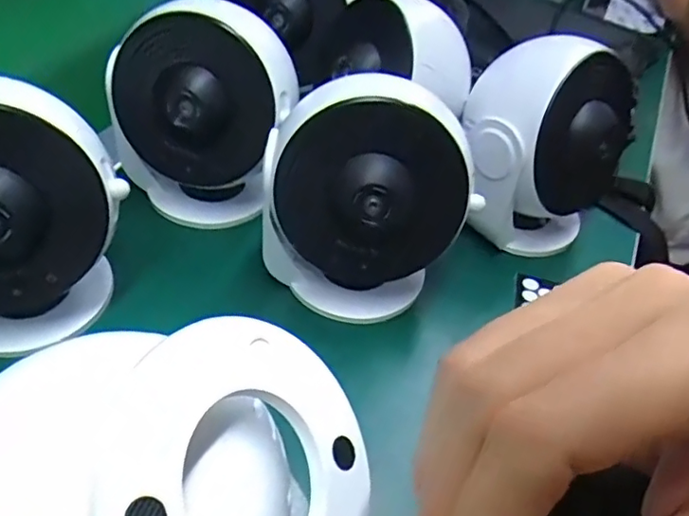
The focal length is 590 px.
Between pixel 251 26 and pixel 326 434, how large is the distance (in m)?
0.260

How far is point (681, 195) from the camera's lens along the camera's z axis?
0.807 metres

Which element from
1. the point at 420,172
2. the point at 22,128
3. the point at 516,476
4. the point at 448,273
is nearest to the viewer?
the point at 516,476

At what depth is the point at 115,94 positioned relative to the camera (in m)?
0.348

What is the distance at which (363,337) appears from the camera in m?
0.380

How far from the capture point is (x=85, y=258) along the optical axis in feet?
0.955

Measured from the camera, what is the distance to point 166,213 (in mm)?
384

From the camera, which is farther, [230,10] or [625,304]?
[230,10]

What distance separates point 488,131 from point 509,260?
94mm

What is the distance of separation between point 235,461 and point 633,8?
2.354 ft

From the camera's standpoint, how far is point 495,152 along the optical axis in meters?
0.347

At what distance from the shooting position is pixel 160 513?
5.03 inches

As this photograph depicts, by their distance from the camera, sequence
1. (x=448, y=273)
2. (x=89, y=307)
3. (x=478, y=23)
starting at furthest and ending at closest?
(x=478, y=23) > (x=448, y=273) > (x=89, y=307)

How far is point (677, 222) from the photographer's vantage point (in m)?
0.825

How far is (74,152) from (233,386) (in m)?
0.168

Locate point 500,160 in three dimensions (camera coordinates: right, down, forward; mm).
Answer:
(91, -56, 344)

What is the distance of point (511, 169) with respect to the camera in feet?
1.122

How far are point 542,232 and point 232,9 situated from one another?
0.801 ft

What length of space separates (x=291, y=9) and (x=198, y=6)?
0.118 meters

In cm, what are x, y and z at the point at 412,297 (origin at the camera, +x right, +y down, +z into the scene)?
(4.1, 2.4, 35.2)

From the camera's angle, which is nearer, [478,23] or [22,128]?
[22,128]

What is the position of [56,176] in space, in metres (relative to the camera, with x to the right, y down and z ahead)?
(-0.130, -0.037, 0.269)

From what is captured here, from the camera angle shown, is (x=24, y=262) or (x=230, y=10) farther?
(x=230, y=10)
